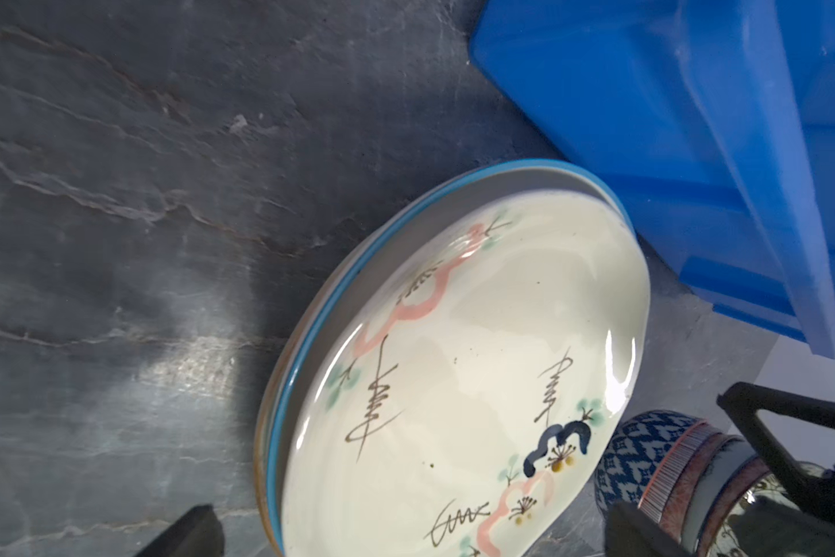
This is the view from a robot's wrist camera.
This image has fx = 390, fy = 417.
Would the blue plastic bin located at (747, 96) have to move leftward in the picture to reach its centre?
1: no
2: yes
2: yes

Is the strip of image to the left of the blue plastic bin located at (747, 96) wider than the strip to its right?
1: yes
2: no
1: yes

